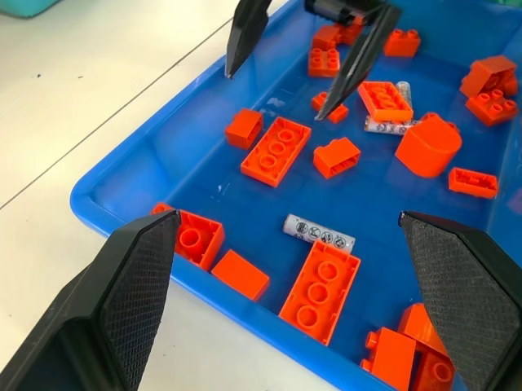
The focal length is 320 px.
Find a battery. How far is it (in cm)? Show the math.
Location: (298, 227)
Opposite edges: (285, 222), (352, 247)
Apparent size = √((352 − 285)² + (247 − 222)²) = 72 px
Actual size ≈ 4.5 cm
Distance = focal length × actual size / apparent size = 320 × 4.5 / 72 = 20.0 cm
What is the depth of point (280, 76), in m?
0.308
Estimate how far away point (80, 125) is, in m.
0.287
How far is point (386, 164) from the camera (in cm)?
25.0
